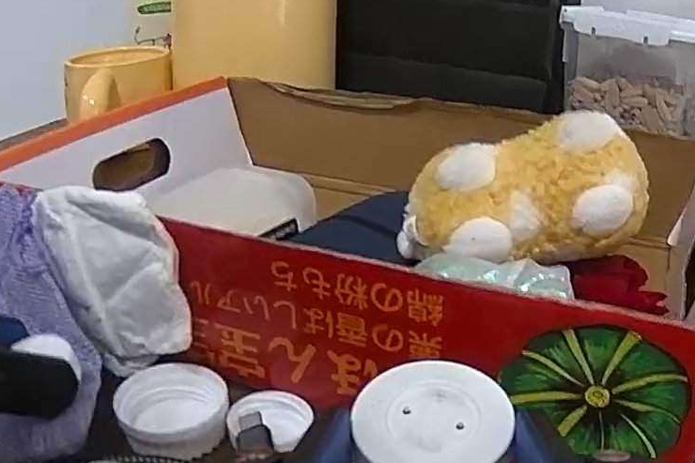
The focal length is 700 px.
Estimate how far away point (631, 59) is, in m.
0.504
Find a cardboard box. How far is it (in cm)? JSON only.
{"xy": [288, 316], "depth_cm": 22.9}
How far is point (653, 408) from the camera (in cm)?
19.8
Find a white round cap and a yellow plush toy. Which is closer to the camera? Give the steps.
White round cap: pixel (434, 426), depth ~ 14.3 cm
Yellow plush toy: pixel (560, 193), depth ~ 26.8 cm
Compare the depths: 14.3 < 26.8
Closer: white round cap
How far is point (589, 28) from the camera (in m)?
0.503
